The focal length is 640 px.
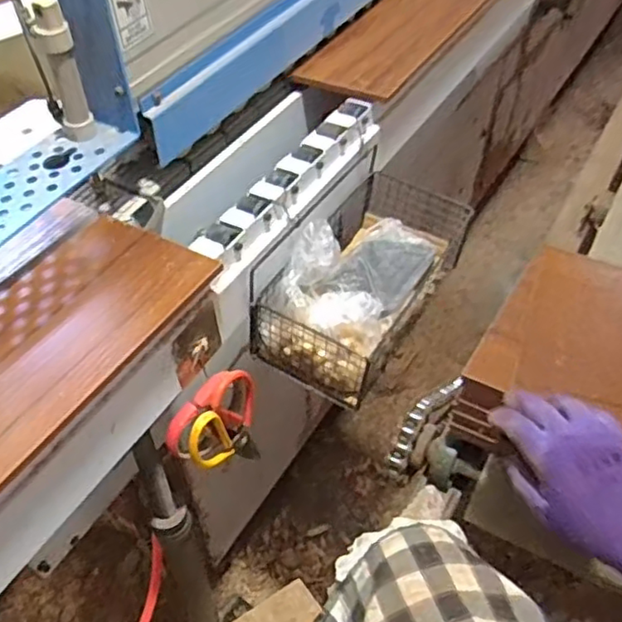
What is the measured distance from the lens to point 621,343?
25.64 inches

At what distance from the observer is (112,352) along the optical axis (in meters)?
0.489

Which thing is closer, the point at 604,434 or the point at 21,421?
the point at 21,421

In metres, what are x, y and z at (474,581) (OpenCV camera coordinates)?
(0.145, 0.243, 0.567)

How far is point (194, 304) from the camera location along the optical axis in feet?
1.850

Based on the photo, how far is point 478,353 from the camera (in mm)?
667

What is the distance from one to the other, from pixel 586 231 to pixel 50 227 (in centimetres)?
84.7

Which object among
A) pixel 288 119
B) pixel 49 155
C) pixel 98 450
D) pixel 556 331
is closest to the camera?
pixel 98 450

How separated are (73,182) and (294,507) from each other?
1.050m

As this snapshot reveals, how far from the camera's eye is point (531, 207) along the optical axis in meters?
2.293

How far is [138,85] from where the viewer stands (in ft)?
1.880

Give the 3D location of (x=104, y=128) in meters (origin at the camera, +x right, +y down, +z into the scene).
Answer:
(-0.195, -0.169, 0.600)

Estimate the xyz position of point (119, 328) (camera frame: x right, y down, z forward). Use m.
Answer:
(-0.155, 0.015, 0.505)

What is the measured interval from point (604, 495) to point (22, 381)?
444 millimetres

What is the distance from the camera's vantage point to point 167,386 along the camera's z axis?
56.5 cm

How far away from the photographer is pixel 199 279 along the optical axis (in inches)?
21.13

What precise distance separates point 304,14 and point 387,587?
0.638 metres

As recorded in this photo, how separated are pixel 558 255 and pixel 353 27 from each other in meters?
0.394

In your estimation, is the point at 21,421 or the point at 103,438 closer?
the point at 21,421

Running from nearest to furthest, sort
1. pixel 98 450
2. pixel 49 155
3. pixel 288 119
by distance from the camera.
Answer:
pixel 98 450
pixel 49 155
pixel 288 119

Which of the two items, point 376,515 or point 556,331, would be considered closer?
point 556,331

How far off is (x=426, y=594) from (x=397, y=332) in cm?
26.1

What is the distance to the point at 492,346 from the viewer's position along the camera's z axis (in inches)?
26.33
